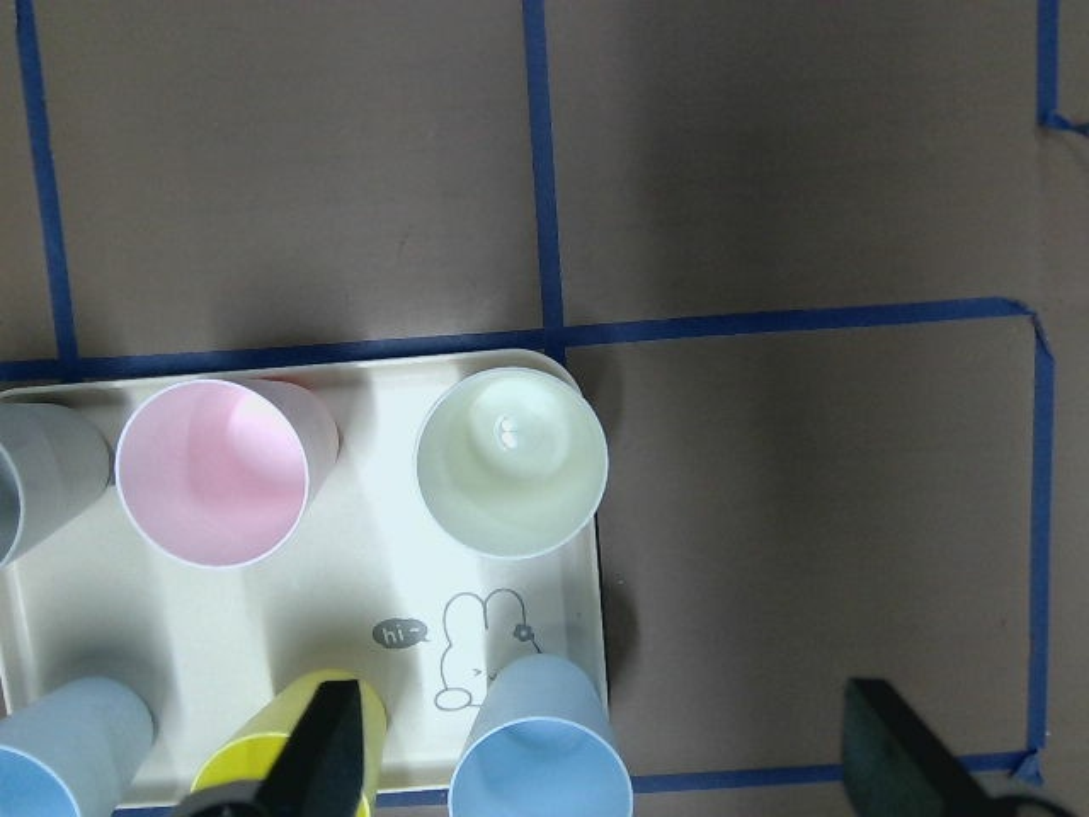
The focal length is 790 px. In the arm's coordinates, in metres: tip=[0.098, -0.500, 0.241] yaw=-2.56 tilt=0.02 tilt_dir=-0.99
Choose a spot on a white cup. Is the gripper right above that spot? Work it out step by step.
White cup: pixel (55, 455)
Spot straight below the gripper: (582, 517)
Error right in the image ≈ -0.229 m
Error up in the image ≈ 0.025 m
Image right, in the arm's axes = (cos(yaw), sin(yaw)) = (cos(-2.56), sin(-2.56)) = (-0.836, -0.549)
Image up, in the arm's axes = (-sin(yaw), cos(yaw)) = (0.549, -0.836)
Move = error right · image right + error up · image up = -0.229 · (-0.836, -0.549) + 0.025 · (0.549, -0.836) = (0.205, 0.105) m
New position = tip + move = (0.098, -0.500) + (0.205, 0.105) = (0.303, -0.395) m
Length of the move = √(0.205² + 0.105²) = 0.230 m
Lined up (within 0.02 m)? 0.230 ≥ 0.02, so no
